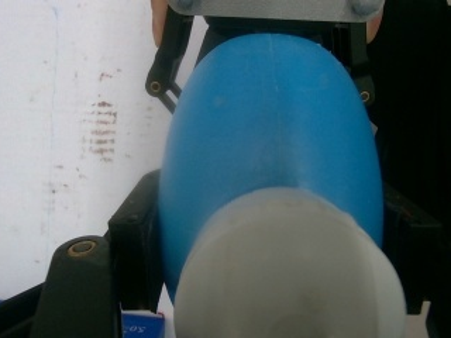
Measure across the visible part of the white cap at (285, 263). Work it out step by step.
Physical span ≈ 3.6 cm
Endpoints: (186, 263), (389, 263)
Span in the image = 389 - 186 = 203 px
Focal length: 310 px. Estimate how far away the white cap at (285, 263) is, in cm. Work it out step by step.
Distance = focal length · physical span / span in the image = 310 · 3.6 / 203 = 5.5 cm
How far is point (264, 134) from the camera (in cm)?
6.6
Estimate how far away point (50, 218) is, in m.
0.382
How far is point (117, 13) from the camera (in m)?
0.356
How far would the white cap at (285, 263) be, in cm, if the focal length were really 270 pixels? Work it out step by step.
Distance = focal length · physical span / span in the image = 270 · 3.6 / 203 = 4.8 cm
